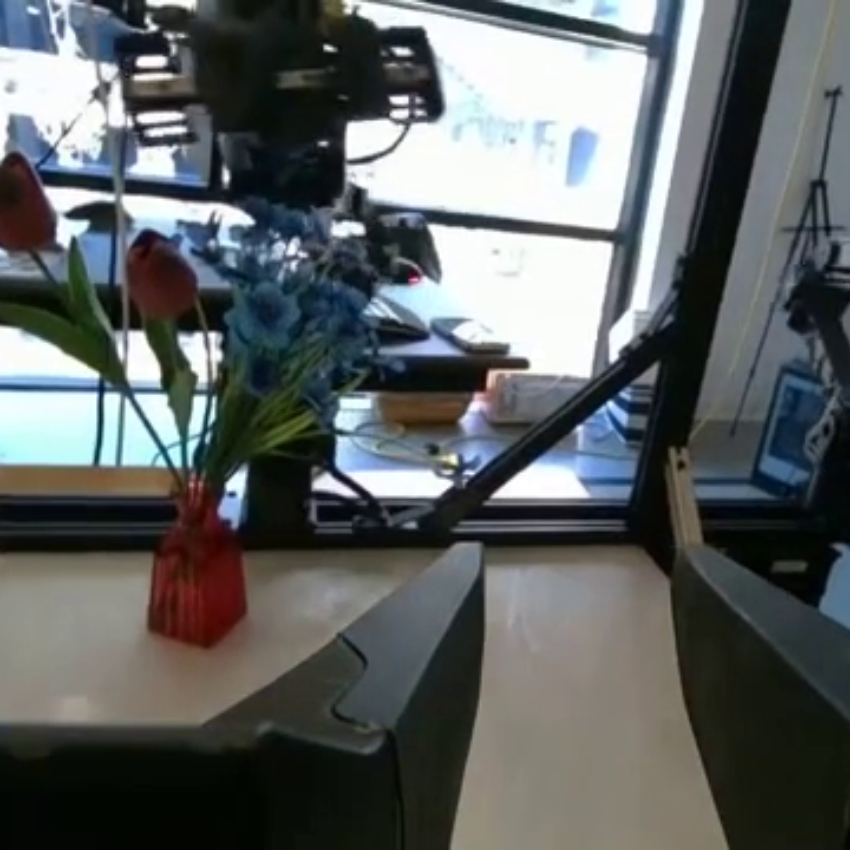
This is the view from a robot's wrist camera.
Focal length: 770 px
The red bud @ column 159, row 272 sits 33.6 centimetres from the gripper's fingertips.
